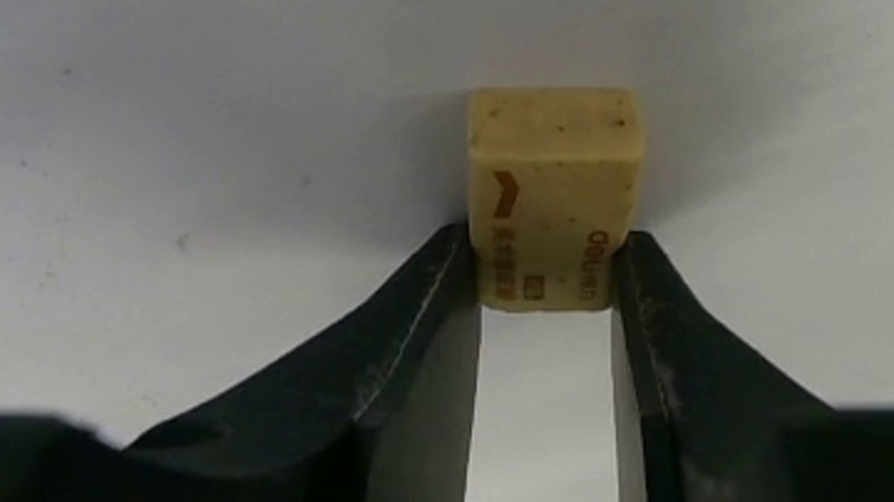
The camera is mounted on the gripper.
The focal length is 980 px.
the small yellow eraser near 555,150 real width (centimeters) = 2.1
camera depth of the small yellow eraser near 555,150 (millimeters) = 122
